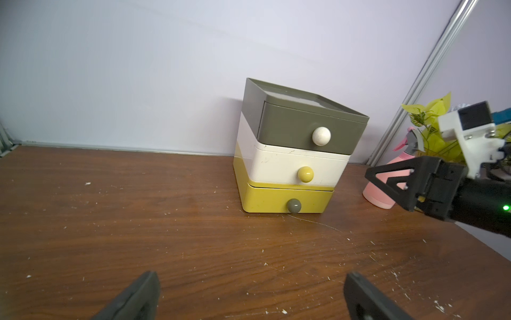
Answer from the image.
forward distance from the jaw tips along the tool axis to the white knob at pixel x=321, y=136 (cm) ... 23
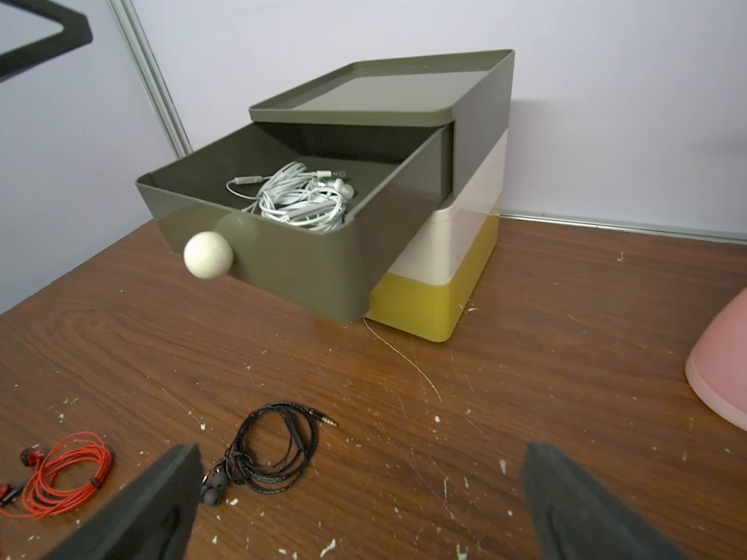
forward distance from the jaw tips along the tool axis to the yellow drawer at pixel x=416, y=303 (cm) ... 23
